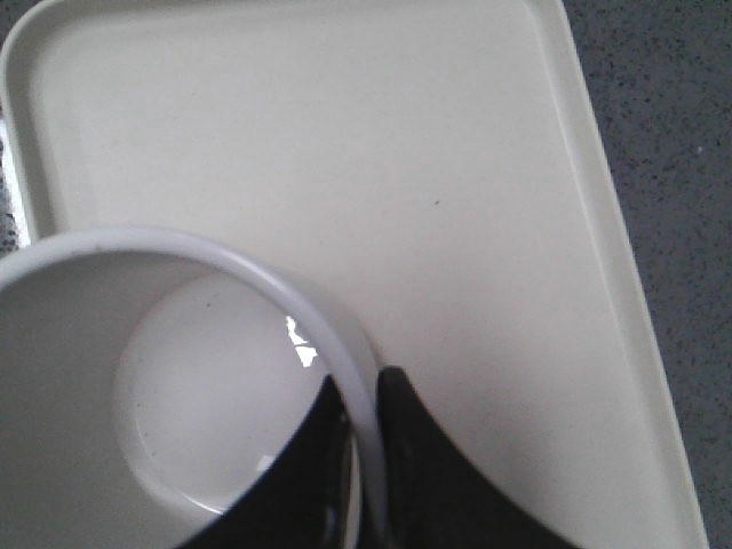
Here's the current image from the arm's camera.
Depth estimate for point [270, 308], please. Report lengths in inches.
about 7 inches
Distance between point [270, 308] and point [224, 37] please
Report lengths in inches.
about 5 inches
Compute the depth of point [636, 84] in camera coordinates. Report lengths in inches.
about 10 inches
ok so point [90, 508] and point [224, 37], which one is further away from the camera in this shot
point [224, 37]
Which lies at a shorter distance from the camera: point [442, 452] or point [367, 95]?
point [442, 452]
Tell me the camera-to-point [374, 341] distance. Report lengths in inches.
about 9 inches
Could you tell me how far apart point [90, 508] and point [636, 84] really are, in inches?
about 10 inches
